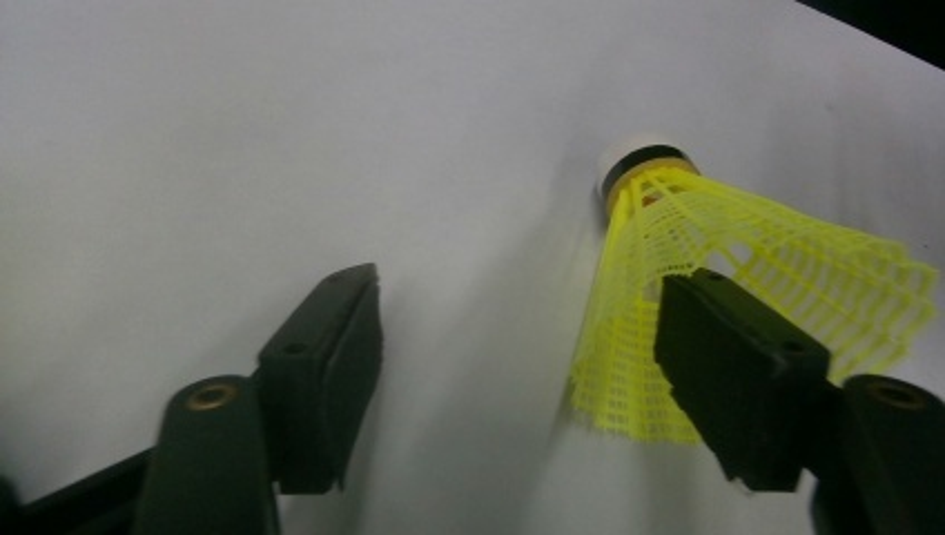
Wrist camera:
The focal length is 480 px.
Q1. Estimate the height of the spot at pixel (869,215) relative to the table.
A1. about 0.0 centimetres

